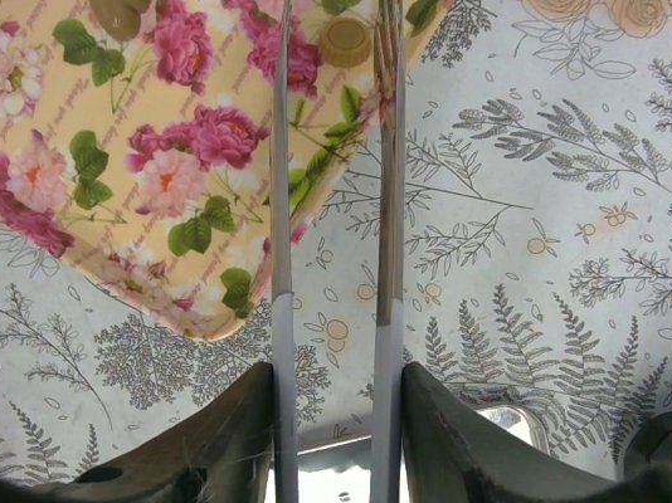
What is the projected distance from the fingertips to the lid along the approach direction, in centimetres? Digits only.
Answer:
18.0
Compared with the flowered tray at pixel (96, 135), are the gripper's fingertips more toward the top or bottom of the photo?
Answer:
bottom
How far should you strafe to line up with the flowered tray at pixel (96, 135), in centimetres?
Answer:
left 11.7
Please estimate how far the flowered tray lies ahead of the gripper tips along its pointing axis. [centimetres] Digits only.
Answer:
15.0
